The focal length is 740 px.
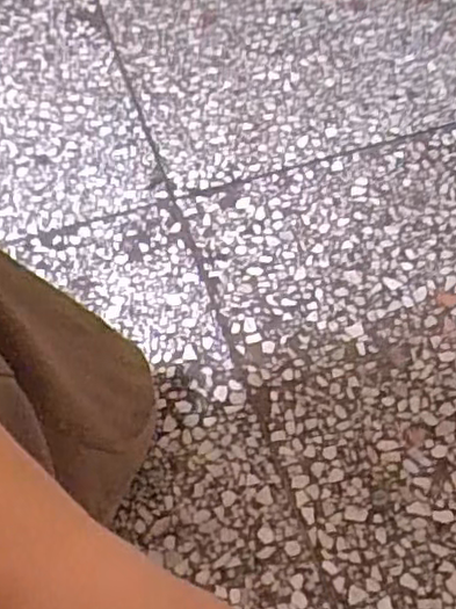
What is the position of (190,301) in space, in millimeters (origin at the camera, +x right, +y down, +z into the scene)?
(-39, -3, 800)

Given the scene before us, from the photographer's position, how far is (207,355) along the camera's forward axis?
75.3 centimetres

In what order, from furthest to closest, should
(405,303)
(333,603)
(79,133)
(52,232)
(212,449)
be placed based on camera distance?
(79,133) → (52,232) → (405,303) → (212,449) → (333,603)

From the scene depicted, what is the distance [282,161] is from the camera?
92.3 cm

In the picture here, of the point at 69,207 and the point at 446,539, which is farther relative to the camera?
the point at 69,207

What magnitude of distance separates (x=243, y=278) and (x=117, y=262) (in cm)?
14.2

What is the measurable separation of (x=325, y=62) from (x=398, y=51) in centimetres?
10.4

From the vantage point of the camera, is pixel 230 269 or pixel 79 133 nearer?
pixel 230 269

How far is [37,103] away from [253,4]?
0.361 m

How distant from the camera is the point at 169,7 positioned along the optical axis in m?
1.143

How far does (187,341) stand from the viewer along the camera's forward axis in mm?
768

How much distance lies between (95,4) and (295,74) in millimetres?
350

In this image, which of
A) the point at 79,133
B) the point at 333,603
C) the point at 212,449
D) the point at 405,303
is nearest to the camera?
the point at 333,603

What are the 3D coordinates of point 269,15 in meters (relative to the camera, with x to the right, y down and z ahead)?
(0.063, -0.423, 1.125)

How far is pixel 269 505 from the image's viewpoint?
654mm

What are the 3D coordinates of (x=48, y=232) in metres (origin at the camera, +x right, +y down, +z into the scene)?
(-0.204, -0.081, 0.872)

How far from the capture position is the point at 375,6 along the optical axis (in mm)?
1107

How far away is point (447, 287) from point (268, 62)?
0.445 m

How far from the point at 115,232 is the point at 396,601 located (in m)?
0.503

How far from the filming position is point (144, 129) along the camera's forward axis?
38.47 inches

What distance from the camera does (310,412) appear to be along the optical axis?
707mm

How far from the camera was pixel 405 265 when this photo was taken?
81.0cm

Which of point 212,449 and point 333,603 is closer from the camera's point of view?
point 333,603
